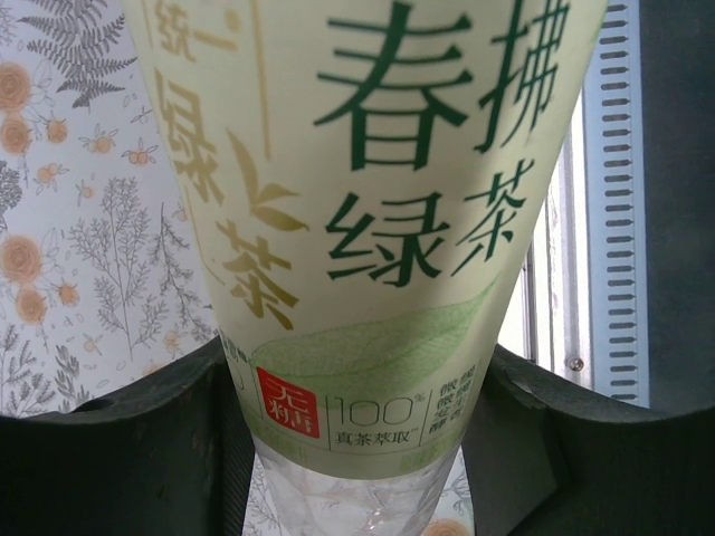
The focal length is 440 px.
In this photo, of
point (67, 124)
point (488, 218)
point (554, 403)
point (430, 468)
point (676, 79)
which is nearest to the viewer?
point (488, 218)

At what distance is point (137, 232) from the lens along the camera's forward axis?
36.6 centimetres

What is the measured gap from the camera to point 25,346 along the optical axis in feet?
1.267

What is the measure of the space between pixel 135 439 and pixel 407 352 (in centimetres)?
4.2

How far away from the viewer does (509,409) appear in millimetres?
88

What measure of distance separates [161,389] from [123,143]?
0.346 metres

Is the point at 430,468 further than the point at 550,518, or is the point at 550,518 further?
the point at 430,468

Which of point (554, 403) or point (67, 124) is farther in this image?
point (67, 124)

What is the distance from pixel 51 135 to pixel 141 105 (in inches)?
3.36

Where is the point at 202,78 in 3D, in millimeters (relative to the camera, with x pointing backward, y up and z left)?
(-47, 20, 16)

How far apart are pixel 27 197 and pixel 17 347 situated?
135 millimetres

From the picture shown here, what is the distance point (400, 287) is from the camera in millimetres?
60

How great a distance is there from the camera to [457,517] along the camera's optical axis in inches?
13.91

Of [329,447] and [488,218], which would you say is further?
[329,447]

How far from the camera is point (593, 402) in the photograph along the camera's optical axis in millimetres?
77

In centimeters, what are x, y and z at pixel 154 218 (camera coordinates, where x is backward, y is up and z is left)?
(-36.4, 4.2, 16.6)

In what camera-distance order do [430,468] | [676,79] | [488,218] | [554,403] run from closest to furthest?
[488,218]
[554,403]
[430,468]
[676,79]

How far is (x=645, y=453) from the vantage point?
0.050 m

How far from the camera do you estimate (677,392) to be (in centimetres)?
32.7

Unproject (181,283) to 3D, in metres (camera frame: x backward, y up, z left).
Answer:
(-0.365, -0.012, 0.144)

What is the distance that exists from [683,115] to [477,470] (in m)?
0.329

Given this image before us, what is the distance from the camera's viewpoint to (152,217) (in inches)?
14.33

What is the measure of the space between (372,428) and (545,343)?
0.967ft
